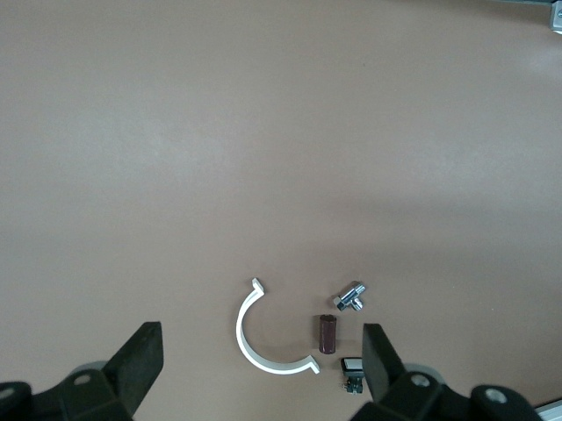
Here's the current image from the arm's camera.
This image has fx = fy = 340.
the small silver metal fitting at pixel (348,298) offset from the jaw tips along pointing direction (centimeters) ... 41.3
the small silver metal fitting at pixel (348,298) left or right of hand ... right
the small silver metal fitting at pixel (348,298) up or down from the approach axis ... down
